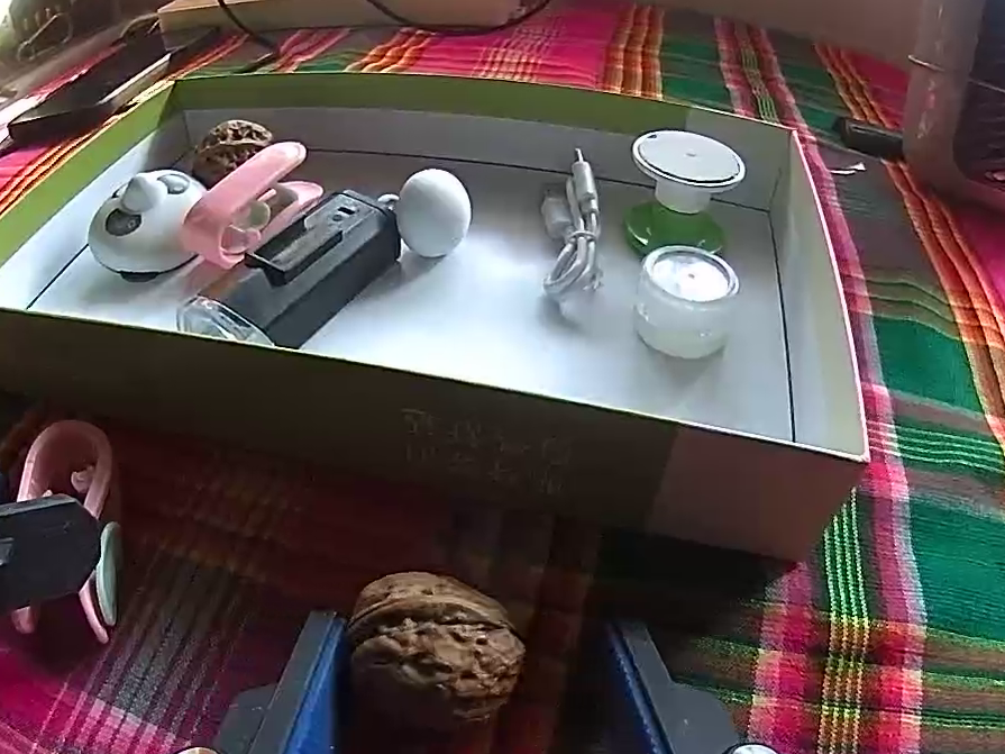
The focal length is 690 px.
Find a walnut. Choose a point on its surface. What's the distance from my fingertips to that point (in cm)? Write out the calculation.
Where the fingertips would meet: at (472, 648), depth ≈ 12.9 cm
Walnut: at (437, 654), depth ≈ 10.5 cm
Ahead = object depth − fingertip depth = 10.5 − 12.9 = -2.4 cm
Right of the fingertips ≈ -0.6 cm
Down from the fingertips ≈ -0.6 cm
Total distance = √(ahead² + right² + down²) = √((-2.4)² + (-0.6)² + (-0.6)²) = 2.5 cm
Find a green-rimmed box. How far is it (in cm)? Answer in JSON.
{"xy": [444, 350], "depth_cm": 17.8}
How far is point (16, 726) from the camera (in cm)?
11.5
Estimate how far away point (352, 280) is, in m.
0.18
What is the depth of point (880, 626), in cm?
12.5
